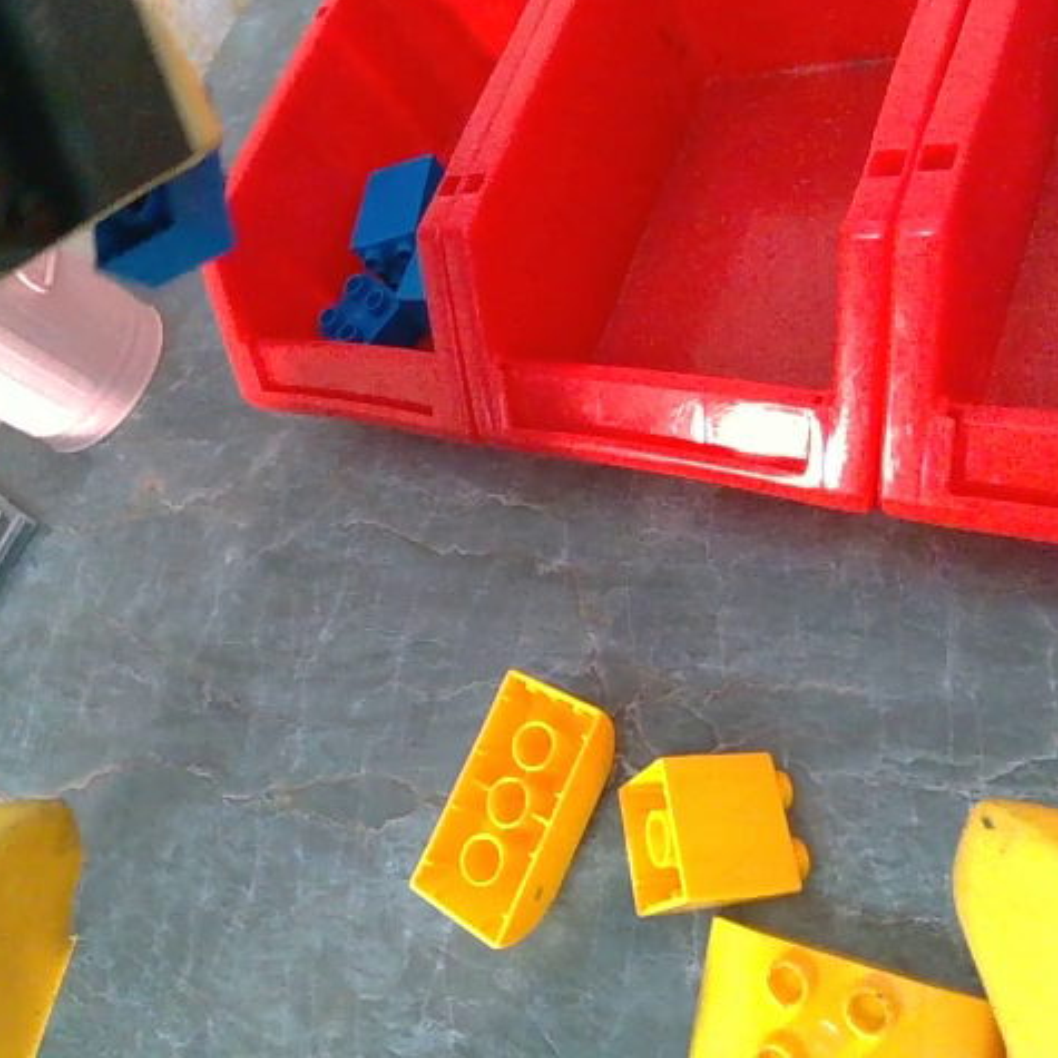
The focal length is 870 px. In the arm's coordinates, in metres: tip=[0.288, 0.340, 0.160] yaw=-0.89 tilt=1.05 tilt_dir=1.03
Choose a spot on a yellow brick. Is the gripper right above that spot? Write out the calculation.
Yellow brick: at (524, 796)
Going straight down, the gripper lands at: (828, 918)
Gap right in the picture: about -0.072 m
Gap up in the picture: about 0.032 m
Picture right, in the arm's axes = (cos(yaw), sin(yaw)) = (cos(-0.89), sin(-0.89)) = (0.629, -0.777)
Picture up, in the arm's axes = (-sin(yaw), cos(yaw)) = (0.777, 0.629)
Move = gap right * picture right + gap up * picture up = -0.072 * (0.629, -0.777) + 0.032 * (0.777, 0.629) = (-0.020, 0.076) m
Target = tip + move = (0.288, 0.340) + (-0.020, 0.076) = (0.268, 0.416) m
Length of the move = sqrt((-0.020)^2 + 0.076^2) = 0.079 m
Lined up (within 0.02 m)? 0.079 >= 0.02, so no
